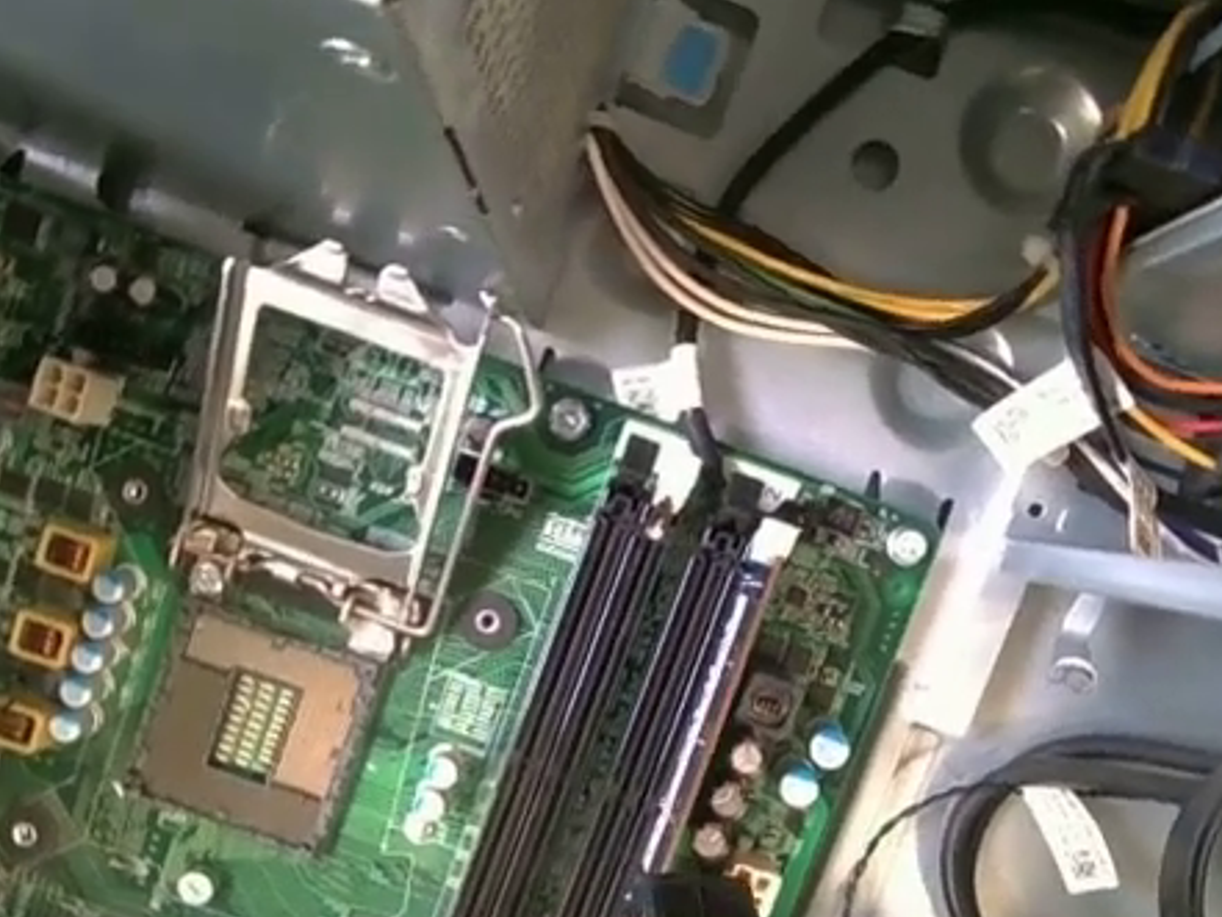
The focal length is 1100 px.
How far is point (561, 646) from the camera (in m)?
0.215
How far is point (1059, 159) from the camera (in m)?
0.223
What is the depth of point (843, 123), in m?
0.220
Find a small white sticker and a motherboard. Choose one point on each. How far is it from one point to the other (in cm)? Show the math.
Small white sticker: pixel (1073, 835), depth ≈ 22.6 cm
Motherboard: pixel (242, 666), depth ≈ 21.8 cm
Offset in the image plane ≈ 17.3 cm
Depth offset = 22.6 − 21.8 = 0.8 cm
Distance = √(offset in the image plane² + depth offset²) = √(17.3² + 0.8²) = 17.3 cm
